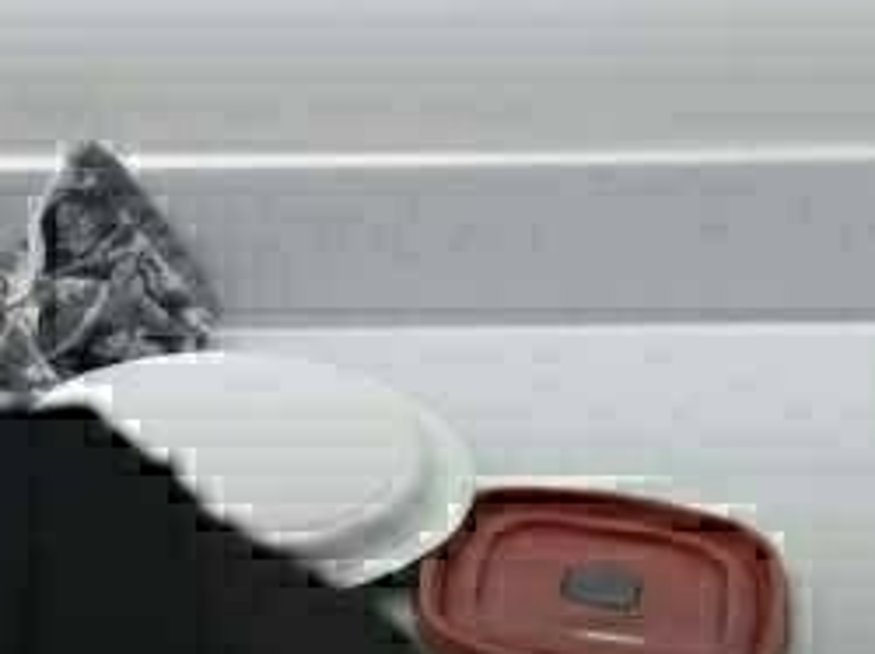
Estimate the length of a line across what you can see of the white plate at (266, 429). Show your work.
Actual span: about 16.8 cm
Endpoints: (148, 360), (447, 534)
Apparent span = sqrt((447 - 148)^2 + (534 - 360)^2) = 346 px
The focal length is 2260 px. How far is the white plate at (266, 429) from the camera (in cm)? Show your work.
Distance from the camera = focal length * actual span / apparent span = 2260 * 16.8 / 346 = 109.7 cm
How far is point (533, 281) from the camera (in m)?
1.147
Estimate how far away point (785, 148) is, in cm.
113.0
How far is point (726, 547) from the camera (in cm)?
99.7
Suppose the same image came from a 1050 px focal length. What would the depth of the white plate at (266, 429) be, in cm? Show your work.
Distance from the camera = focal length * actual span / apparent span = 1050 * 16.8 / 346 = 51.0 cm
